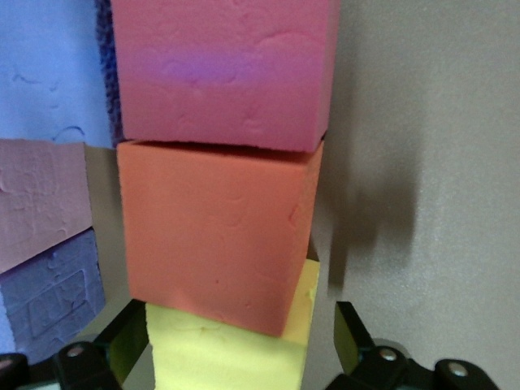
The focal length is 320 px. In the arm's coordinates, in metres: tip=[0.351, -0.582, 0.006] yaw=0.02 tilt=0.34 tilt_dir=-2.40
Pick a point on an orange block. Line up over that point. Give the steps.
Orange block: pixel (215, 236)
Going straight down, the gripper lands at: (242, 317)
Offset right in the image ≈ 0.008 m (as if seen from straight overhead; perspective puts the point's pixel left of the landing spot)
Offset up in the image ≈ 0.067 m
Image right, in the arm's axes = (cos(yaw), sin(yaw)) = (cos(0.02), sin(0.02)) = (1.000, 0.020)
Image up, in the arm's axes = (-sin(yaw), cos(yaw)) = (-0.020, 1.000)
Move = offset right × image right + offset up × image up = 0.008 × (1.000, 0.020) + 0.067 × (-0.020, 1.000) = (0.007, 0.067) m
Target = tip + move = (0.351, -0.582) + (0.007, 0.067) = (0.358, -0.515) m
Distance to move = √(0.007² + 0.067²) = 0.067 m
Lined up before the move (within 0.02 m)? 0.067 ≥ 0.02, so no
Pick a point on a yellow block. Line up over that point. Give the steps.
Yellow block: pixel (227, 354)
Going straight down, the gripper lands at: (242, 317)
Offset right in the image ≈ 0.008 m (as if seen from straight overhead; perspective puts the point's pixel left of the landing spot)
Offset up in the image ≈ 0.017 m (as if seen from straight overhead; perspective puts the point's pixel below the landing spot)
Image right, in the arm's axes = (cos(yaw), sin(yaw)) = (cos(0.02), sin(0.02)) = (1.000, 0.020)
Image up, in the arm's axes = (-sin(yaw), cos(yaw)) = (-0.020, 1.000)
Move = offset right × image right + offset up × image up = 0.008 × (1.000, 0.020) + 0.017 × (-0.020, 1.000) = (0.008, 0.017) m
Target = tip + move = (0.351, -0.582) + (0.008, 0.017) = (0.359, -0.565) m
Distance to move = √(0.008² + 0.017²) = 0.019 m
Lined up before the move (within 0.02 m)? 0.019 < 0.02, so yes
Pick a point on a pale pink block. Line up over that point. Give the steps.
Pale pink block: pixel (40, 200)
Going straight down, the gripper lands at: (242, 317)
Offset right in the image ≈ -0.095 m
Offset up in the image ≈ 0.064 m
Image right, in the arm's axes = (cos(yaw), sin(yaw)) = (cos(0.02), sin(0.02)) = (1.000, 0.020)
Image up, in the arm's axes = (-sin(yaw), cos(yaw)) = (-0.020, 1.000)
Move = offset right × image right + offset up × image up = -0.095 × (1.000, 0.020) + 0.064 × (-0.020, 1.000) = (-0.096, 0.062) m
Target = tip + move = (0.351, -0.582) + (-0.096, 0.062) = (0.255, -0.520) m
Distance to move = √((-0.096)² + 0.062²) = 0.114 m
Lined up before the move (within 0.02 m)? 0.114 ≥ 0.02, so no
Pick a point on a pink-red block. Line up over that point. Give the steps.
Pink-red block: pixel (220, 70)
Going straight down, the gripper lands at: (242, 317)
Offset right in the image ≈ 0.014 m (as if seen from straight overhead; perspective puts the point's pixel left of the landing spot)
Offset up in the image ≈ 0.116 m
Image right, in the arm's axes = (cos(yaw), sin(yaw)) = (cos(0.02), sin(0.02)) = (1.000, 0.020)
Image up, in the arm's axes = (-sin(yaw), cos(yaw)) = (-0.020, 1.000)
Move = offset right × image right + offset up × image up = 0.014 × (1.000, 0.020) + 0.116 × (-0.020, 1.000) = (0.012, 0.116) m
Target = tip + move = (0.351, -0.582) + (0.012, 0.116) = (0.363, -0.466) m
Distance to move = √(0.012² + 0.116²) = 0.117 m
Lined up before the move (within 0.02 m)? 0.117 ≥ 0.02, so no
